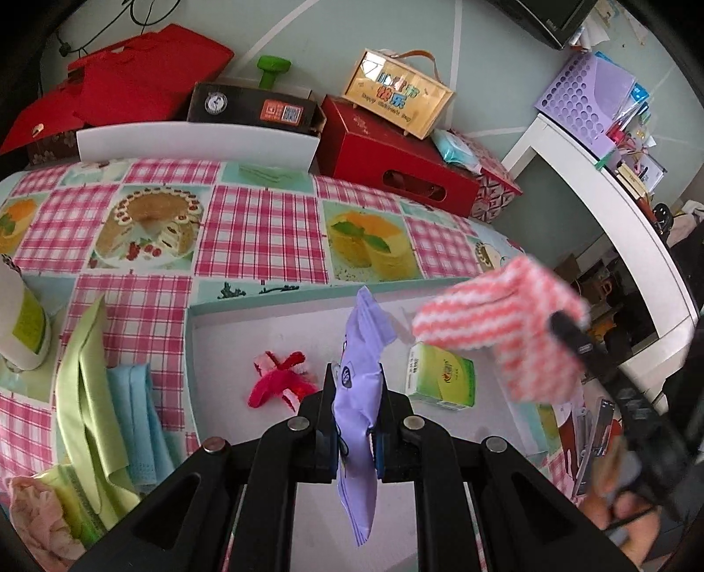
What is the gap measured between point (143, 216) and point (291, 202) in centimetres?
16.7

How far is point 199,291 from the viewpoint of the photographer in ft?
0.64

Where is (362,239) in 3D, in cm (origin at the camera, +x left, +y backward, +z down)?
(-1.3, -30.0, -7.1)

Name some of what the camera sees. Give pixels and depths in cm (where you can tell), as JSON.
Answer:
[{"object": "shallow white tray", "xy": [315, 323], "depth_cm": 22.0}, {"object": "light blue cloth", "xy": [141, 418], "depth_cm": 11.5}, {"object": "yellow case", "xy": [396, 95], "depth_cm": 41.8}, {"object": "green tissue pack", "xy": [442, 381], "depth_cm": 20.8}, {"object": "white shelf", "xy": [616, 207]}, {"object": "lilac cloth", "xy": [357, 423], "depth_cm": 8.1}]

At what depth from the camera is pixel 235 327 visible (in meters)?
0.19

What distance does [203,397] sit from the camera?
0.15 metres

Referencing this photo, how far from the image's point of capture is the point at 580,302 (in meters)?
0.14

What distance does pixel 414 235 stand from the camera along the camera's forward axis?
13.61 inches

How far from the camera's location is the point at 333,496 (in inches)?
5.98

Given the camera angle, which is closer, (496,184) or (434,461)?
(434,461)

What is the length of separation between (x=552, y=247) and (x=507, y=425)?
1.41 metres

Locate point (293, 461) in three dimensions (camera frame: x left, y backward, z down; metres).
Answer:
(0.016, -0.065, 0.044)

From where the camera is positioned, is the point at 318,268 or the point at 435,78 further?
the point at 435,78

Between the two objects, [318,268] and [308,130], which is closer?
[318,268]

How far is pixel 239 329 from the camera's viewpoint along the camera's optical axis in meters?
0.19

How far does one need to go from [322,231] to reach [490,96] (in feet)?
2.28

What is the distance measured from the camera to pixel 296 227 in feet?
0.89

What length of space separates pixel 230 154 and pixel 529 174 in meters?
1.00
